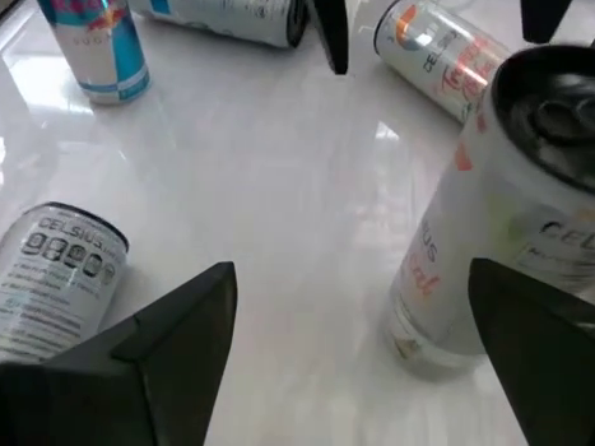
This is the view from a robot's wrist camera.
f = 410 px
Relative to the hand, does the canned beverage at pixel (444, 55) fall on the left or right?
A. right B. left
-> A
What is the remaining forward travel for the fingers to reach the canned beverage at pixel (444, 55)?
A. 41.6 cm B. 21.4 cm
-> B
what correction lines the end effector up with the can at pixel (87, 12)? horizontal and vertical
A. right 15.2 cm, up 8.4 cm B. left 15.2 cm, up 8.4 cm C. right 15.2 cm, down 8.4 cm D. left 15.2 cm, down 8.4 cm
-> B
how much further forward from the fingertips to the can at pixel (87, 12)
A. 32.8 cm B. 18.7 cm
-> B
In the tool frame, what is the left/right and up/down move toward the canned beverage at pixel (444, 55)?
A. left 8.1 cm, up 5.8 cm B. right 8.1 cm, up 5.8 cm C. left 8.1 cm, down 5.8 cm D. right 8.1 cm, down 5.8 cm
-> B
